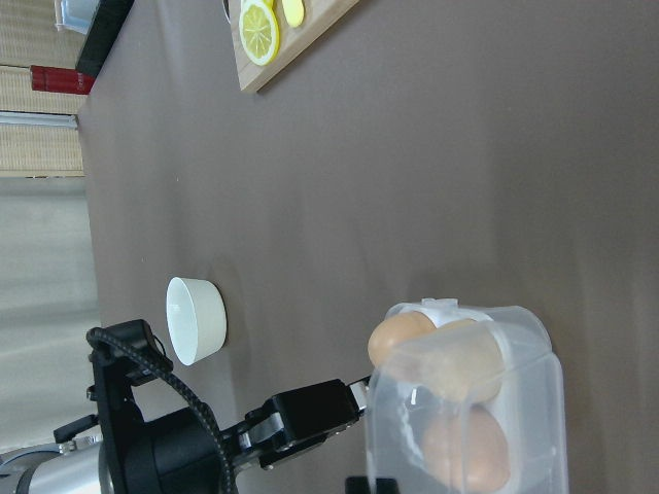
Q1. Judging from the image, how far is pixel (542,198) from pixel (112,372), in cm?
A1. 28.2 cm

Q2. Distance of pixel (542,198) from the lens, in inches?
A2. 10.3 in

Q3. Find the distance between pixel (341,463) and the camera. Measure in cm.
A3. 44.6 cm

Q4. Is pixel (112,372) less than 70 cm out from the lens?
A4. yes

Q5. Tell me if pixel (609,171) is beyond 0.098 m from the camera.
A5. yes

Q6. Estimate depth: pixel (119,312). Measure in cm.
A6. 117.1 cm

